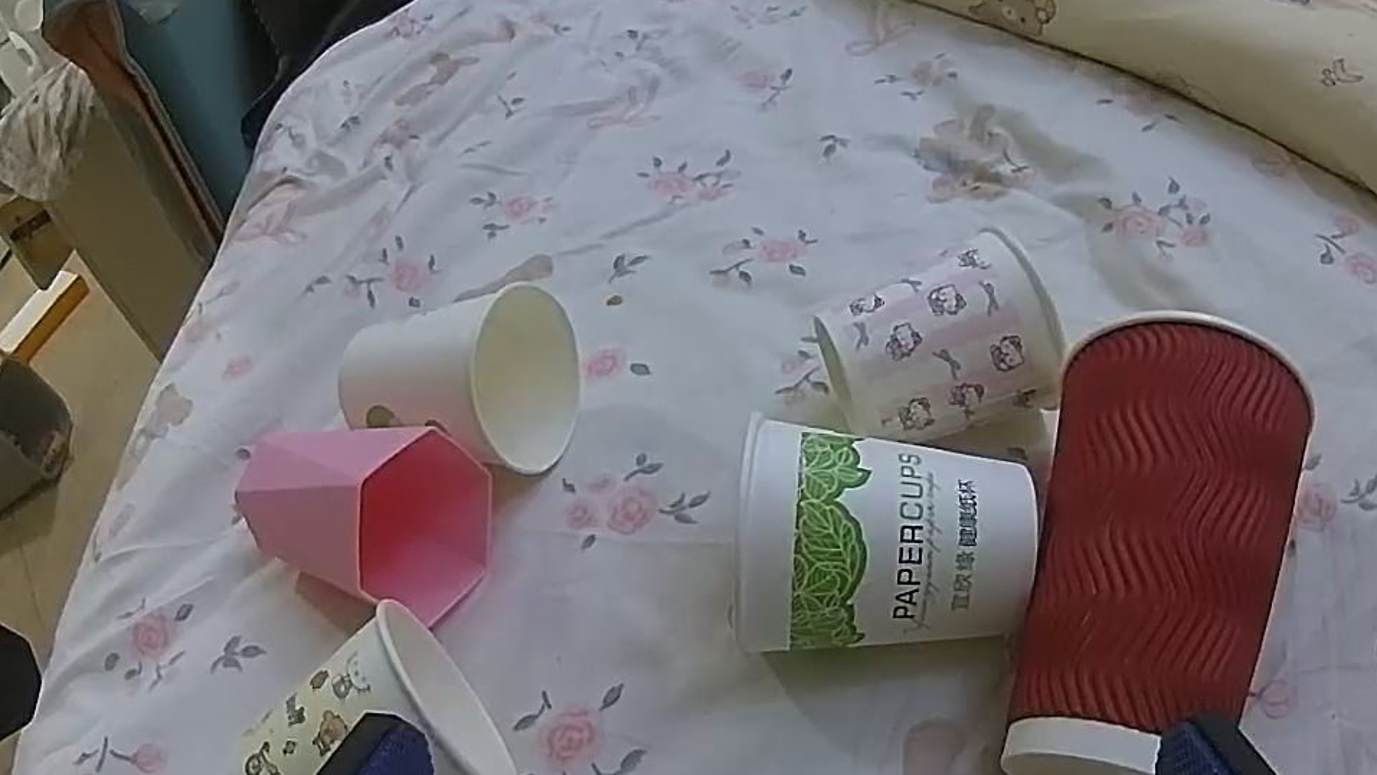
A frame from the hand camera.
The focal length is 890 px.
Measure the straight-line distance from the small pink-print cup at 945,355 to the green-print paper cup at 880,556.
0.080 meters
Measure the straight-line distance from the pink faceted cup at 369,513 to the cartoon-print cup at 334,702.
0.069 meters
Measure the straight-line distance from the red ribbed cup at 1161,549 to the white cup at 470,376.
0.226 meters
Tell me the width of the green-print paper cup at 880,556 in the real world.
0.058 meters
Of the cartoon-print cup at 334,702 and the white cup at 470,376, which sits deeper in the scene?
the white cup
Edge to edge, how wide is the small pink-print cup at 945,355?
0.054 meters
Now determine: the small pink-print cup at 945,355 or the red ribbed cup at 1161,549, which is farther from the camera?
the small pink-print cup
